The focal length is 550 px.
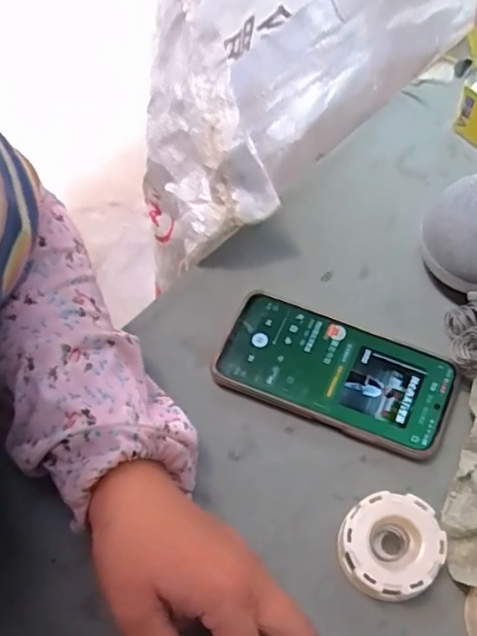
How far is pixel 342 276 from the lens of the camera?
17.62 inches

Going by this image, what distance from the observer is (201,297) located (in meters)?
0.43

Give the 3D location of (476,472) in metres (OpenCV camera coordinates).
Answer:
(0.160, 0.104, 0.336)

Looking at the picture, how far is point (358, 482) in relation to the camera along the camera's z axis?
0.34 meters

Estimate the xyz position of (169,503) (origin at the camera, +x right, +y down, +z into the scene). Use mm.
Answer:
(-37, 104, 290)

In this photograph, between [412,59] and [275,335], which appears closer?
[275,335]

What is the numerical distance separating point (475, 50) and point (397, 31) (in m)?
0.08

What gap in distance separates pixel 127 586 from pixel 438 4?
1.805 ft

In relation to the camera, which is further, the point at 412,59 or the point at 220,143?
the point at 412,59

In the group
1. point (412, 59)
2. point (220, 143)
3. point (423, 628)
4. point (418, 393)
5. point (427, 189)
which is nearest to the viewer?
point (423, 628)

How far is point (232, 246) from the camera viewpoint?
0.47m

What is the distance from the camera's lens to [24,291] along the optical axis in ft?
1.18

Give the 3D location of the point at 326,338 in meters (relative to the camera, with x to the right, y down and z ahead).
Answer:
(0.066, 0.020, 0.403)

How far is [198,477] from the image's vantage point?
0.35 metres

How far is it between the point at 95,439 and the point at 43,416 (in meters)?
0.04

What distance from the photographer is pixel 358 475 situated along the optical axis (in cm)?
34.8

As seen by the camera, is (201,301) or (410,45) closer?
(201,301)

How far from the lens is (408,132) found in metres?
0.53

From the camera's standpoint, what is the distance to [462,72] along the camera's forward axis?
1.800 feet

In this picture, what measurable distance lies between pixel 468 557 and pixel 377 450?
0.09m

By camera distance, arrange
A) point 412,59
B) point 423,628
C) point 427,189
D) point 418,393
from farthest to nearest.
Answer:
point 412,59
point 427,189
point 418,393
point 423,628

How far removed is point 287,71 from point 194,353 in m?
0.28

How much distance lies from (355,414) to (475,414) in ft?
0.27
